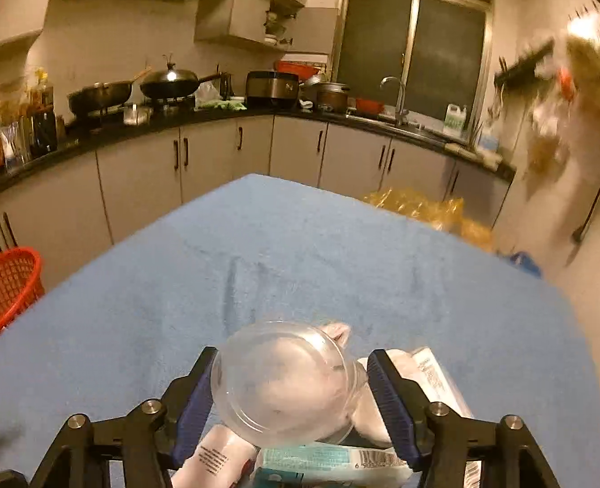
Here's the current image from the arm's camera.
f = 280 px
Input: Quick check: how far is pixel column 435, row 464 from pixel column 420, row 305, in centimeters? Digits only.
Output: 24.3
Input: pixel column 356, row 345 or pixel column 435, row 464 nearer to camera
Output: pixel column 435, row 464
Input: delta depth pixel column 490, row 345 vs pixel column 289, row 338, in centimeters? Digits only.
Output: 10.8
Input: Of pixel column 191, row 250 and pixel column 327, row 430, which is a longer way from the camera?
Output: pixel column 191, row 250
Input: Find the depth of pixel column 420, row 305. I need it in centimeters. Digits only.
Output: 26.9
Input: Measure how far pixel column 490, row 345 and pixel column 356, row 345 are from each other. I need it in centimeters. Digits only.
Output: 16.2
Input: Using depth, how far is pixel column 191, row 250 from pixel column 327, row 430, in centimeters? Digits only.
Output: 25.0
